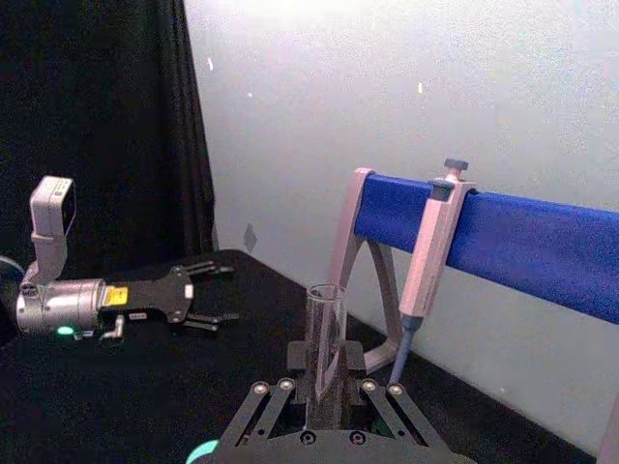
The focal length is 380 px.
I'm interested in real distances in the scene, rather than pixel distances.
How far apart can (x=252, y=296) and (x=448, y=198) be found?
495 millimetres

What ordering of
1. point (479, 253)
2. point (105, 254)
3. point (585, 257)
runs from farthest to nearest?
point (105, 254) > point (479, 253) > point (585, 257)

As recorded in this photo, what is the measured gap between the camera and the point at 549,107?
0.354m

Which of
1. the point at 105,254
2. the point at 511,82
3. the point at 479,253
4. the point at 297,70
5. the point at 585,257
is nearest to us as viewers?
the point at 585,257

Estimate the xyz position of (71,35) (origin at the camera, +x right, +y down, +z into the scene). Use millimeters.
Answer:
(-522, -436, 833)

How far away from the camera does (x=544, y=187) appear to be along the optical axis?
0.374 metres

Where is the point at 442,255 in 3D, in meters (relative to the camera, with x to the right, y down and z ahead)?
(0.113, 0.020, 0.318)

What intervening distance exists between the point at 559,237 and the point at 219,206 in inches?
34.91

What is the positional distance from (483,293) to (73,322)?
458 mm

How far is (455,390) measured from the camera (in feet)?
1.546

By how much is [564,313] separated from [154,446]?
444 millimetres

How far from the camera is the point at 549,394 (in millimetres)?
407

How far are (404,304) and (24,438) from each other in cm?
42.6

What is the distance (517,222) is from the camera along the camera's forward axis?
0.286m

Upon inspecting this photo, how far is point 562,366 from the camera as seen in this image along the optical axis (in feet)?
1.286

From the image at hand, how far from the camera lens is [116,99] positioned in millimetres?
912

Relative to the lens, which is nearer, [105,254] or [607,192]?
[607,192]

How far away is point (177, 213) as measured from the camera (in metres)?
1.061

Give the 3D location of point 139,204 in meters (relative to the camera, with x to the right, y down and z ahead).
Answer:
(-0.440, -0.073, 0.998)

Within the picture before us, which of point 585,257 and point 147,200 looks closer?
point 585,257

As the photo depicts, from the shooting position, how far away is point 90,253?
0.950m

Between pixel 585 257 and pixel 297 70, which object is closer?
pixel 585 257

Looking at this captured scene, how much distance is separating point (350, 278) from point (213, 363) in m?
0.255
